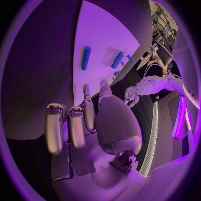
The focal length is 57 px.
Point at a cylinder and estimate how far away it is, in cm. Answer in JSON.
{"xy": [86, 57], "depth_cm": 10.6}
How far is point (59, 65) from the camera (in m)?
0.095
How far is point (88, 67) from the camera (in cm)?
15.9
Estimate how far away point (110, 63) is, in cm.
19.3
